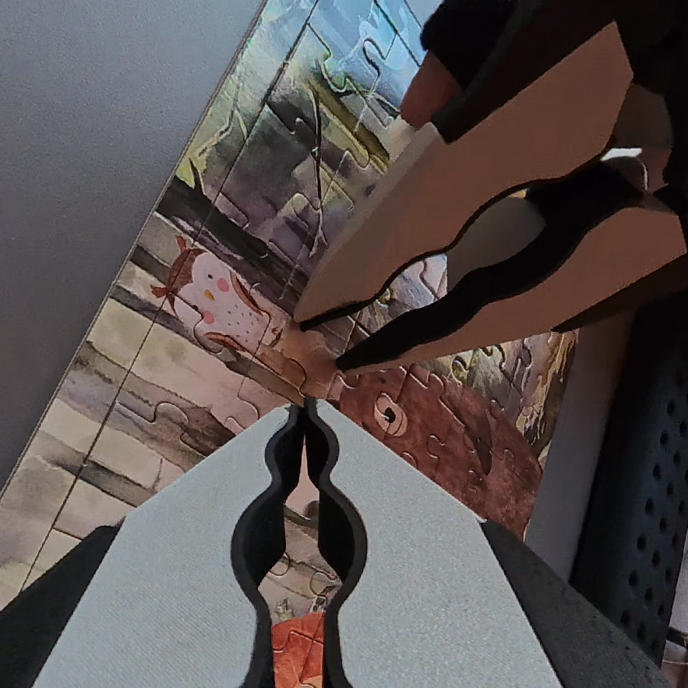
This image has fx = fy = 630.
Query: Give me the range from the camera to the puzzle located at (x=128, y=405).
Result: Around 6.2 inches.
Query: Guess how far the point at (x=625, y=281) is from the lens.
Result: Around 7.5 inches.
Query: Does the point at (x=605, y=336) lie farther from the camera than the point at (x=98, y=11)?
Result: Yes.
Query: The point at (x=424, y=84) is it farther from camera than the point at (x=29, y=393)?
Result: Yes.
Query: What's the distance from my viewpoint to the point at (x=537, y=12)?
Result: Around 5.9 inches.
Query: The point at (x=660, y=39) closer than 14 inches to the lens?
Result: Yes.
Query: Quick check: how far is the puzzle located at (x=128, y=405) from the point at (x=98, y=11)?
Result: Around 3.8 inches.
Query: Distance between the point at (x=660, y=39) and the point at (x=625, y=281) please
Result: Around 2.4 inches.
